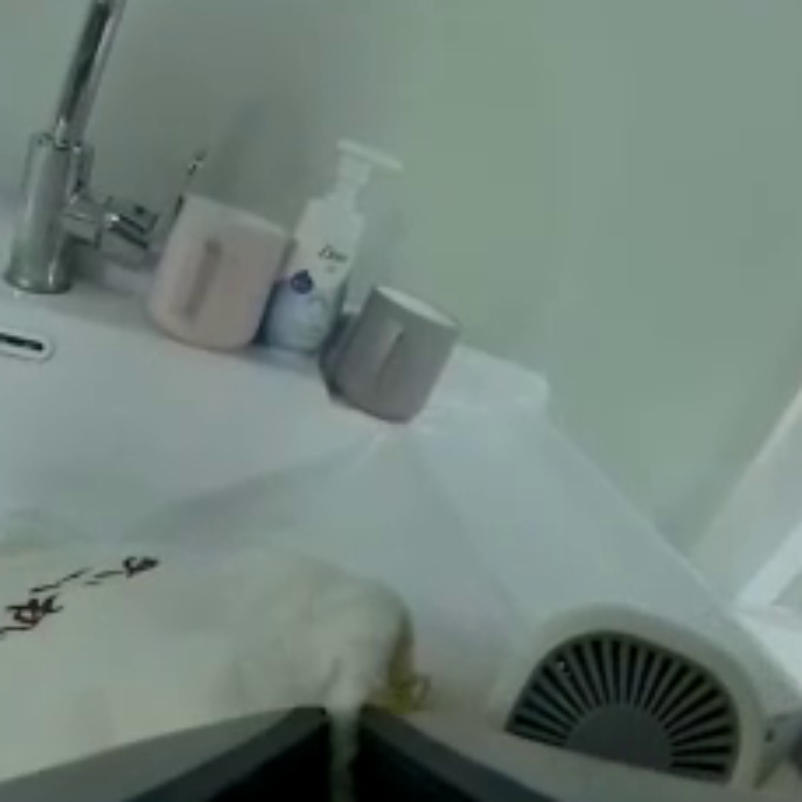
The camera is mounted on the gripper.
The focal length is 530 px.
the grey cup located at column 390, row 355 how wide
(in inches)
3.6 in.
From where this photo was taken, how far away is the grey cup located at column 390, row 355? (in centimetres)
40.3 cm.
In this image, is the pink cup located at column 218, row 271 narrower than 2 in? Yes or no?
No.
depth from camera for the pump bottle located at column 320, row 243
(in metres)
0.381 m.
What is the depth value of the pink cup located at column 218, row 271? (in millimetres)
341 mm.
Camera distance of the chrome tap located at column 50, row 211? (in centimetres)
32.2 cm.
